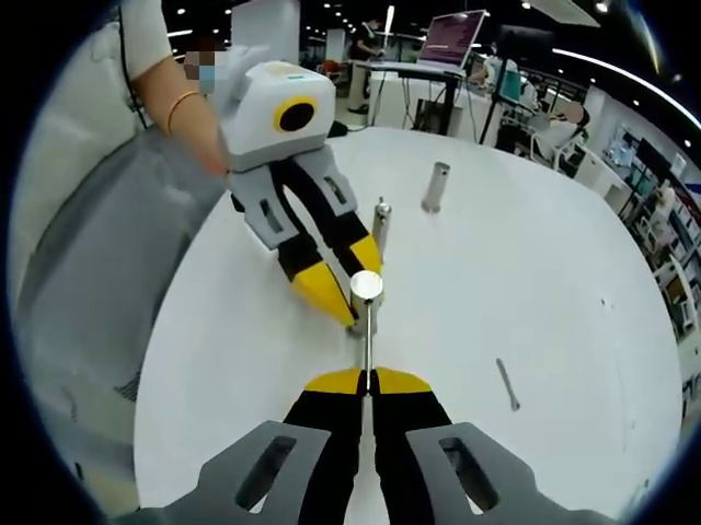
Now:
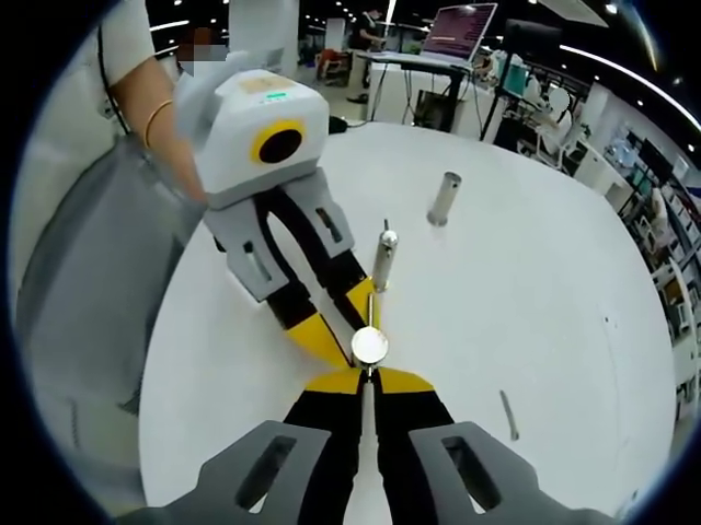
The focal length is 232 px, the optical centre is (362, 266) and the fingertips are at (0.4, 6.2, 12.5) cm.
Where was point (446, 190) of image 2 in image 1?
[436, 179]
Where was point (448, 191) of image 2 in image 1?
[438, 179]
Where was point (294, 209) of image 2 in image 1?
[304, 176]
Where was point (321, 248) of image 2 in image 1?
[328, 208]
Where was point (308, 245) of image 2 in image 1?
[315, 209]
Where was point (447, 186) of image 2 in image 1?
[437, 174]
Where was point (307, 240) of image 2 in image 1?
[315, 204]
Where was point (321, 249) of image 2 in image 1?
[328, 209]
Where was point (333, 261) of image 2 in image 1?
[339, 219]
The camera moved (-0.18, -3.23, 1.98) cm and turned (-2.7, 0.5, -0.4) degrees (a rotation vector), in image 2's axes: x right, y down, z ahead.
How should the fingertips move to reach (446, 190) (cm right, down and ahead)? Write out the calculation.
Same point in image 1: (436, 179)
Lens distortion: too large to triangulate
Estimated depth ≈ 22.4 cm
Right of the camera ≈ 8.8 cm
Down from the camera ≈ -7.9 cm
From the fingertips = (right, down, depth) - fingertips = (8.8, -7.9, 22.4) - (0.4, 6.2, 12.5) = (8.4, -14.1, 9.9) cm
Would closing now pinch that exact spot? no
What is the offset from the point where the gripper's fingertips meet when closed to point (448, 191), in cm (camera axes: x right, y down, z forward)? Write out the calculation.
Same point in image 1: (438, 179)
Lens distortion: too large to triangulate
Estimated depth ≈ 22.3 cm
Right of the camera ≈ 9.0 cm
Down from the camera ≈ -7.8 cm
From the fingertips = (right, down, depth) - fingertips = (9.0, -7.8, 22.3) - (0.4, 6.2, 12.5) = (8.6, -14.0, 9.8) cm
Would closing now pinch that exact spot? no
